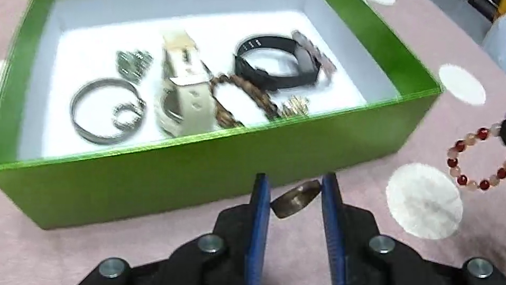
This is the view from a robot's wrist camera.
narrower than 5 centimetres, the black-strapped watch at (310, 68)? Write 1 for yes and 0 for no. 0
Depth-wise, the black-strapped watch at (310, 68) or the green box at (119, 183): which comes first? The green box, by the look of it.
